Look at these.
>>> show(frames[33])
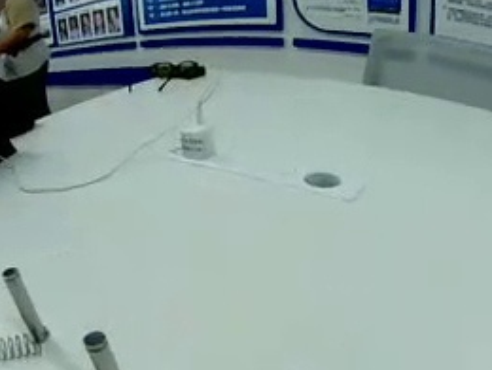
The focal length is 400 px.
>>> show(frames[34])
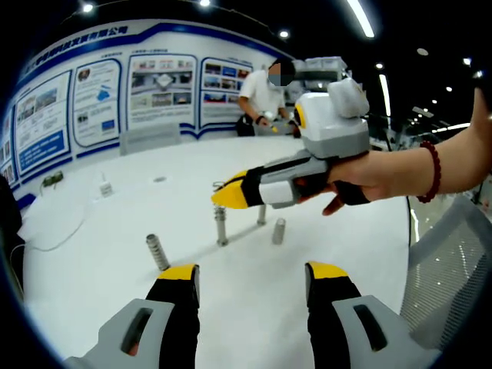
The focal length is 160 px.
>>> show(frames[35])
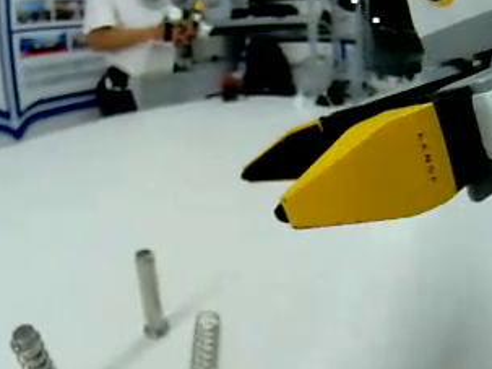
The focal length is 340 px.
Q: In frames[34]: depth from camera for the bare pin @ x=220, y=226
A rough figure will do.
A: 21 centimeters
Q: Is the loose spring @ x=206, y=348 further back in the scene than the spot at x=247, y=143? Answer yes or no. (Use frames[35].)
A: No
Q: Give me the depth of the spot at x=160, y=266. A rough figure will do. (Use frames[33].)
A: 31 centimeters
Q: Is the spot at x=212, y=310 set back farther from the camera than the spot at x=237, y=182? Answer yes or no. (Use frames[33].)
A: No
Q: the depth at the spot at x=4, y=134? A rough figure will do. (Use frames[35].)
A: 179 centimeters
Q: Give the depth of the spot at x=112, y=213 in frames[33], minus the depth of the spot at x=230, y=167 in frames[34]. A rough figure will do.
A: -15 centimeters
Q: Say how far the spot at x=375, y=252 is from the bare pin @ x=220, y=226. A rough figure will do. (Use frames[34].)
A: 26 centimeters
